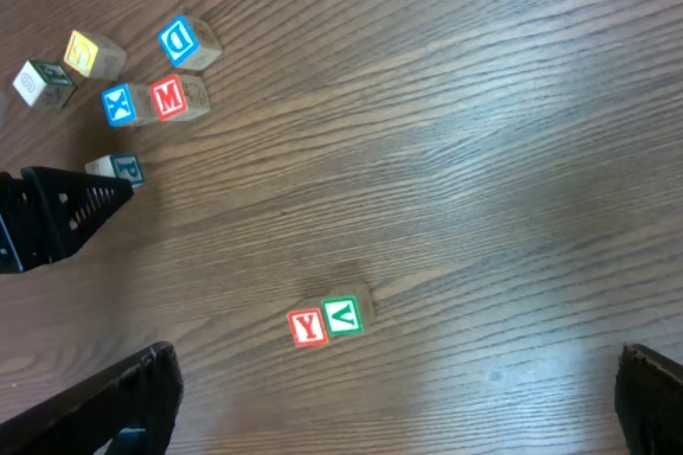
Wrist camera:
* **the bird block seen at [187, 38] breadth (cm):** 3.9
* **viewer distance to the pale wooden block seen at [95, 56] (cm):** 37.5
